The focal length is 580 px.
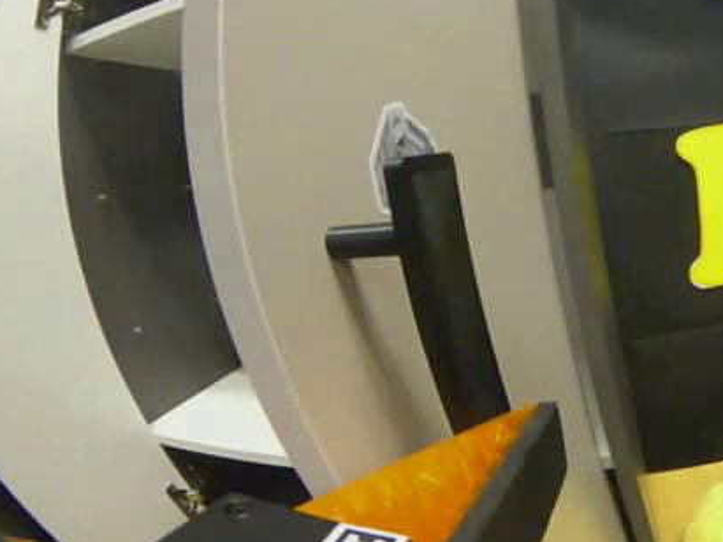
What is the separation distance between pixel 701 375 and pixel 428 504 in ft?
3.45

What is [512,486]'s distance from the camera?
117 mm

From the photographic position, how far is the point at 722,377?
36.67 inches

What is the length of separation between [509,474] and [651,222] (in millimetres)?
913

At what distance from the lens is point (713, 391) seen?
37.15 inches

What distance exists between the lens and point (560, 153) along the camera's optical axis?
321mm

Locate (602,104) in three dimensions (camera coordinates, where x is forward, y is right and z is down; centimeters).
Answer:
(85.4, 40.1, -32.2)

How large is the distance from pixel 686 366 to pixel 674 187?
15.93 inches

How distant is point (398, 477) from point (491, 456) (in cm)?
2.5

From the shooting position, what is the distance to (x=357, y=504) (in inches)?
4.51

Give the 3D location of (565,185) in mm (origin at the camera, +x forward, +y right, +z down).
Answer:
(323, 124, -59)

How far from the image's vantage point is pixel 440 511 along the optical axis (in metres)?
0.11

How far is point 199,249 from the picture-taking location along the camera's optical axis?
30.33 inches

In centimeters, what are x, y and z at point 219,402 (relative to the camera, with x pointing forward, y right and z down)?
(69.0, -19.7, 18.4)

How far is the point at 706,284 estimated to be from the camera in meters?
0.89

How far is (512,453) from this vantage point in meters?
0.13

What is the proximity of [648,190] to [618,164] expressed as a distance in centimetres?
7.7
